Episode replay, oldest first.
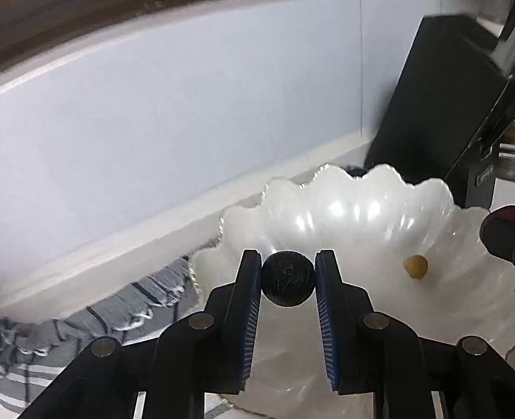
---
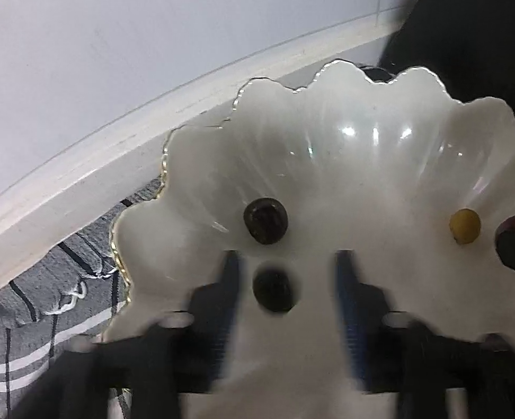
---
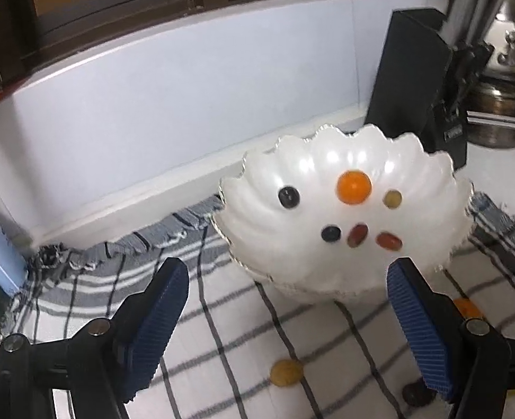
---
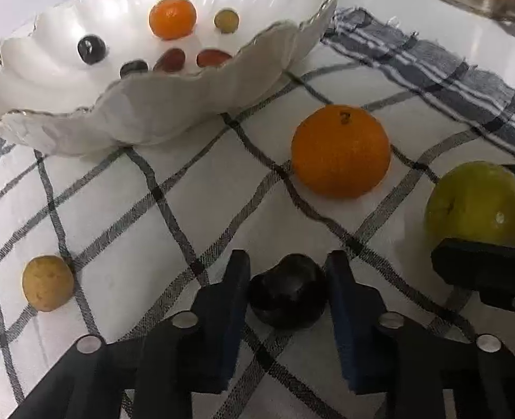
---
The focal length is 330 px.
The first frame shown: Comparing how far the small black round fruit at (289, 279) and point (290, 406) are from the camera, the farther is point (290, 406).
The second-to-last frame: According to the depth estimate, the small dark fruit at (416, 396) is 203 millimeters from the camera.
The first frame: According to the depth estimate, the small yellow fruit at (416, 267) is 287 millimeters from the camera.
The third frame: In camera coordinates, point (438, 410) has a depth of 199 millimeters.
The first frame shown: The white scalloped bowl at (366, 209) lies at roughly 341 millimeters from the camera.
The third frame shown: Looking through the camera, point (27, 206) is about 388 millimeters away.
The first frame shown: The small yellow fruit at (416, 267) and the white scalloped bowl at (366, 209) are 87 millimeters apart.
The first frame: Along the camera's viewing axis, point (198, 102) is 305 millimeters out.
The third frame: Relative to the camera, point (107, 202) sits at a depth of 437 millimeters.
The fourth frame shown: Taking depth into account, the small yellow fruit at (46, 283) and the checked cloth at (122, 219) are 54 millimeters apart.
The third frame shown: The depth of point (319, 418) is 224 millimeters.
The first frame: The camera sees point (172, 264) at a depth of 359 millimeters.
